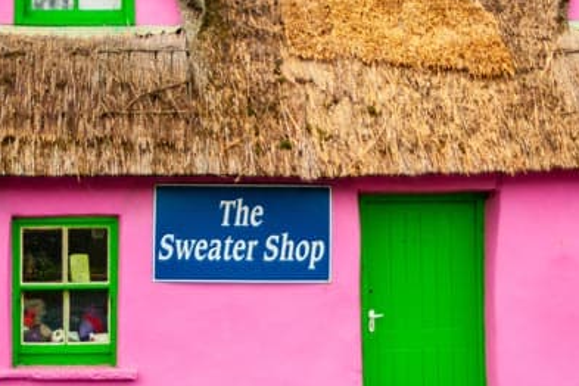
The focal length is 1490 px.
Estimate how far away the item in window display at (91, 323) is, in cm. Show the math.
Edges: (91, 304), (91, 341)
True span ≈ 32.1 cm
Span in pixels = 341 - 304 = 37 px
Distance from the camera = focal length * true span / span in pixels = 1490 * 32.1 / 37 = 1292.7 cm
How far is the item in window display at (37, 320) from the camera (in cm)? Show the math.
Edges: (36, 297), (37, 342)
True span ≈ 39.1 cm
Span in pixels = sqrt((37 - 36)^2 + (342 - 297)^2) = 45 px
Distance from the camera = focal length * true span / span in pixels = 1490 * 39.1 / 45 = 1294.6 cm
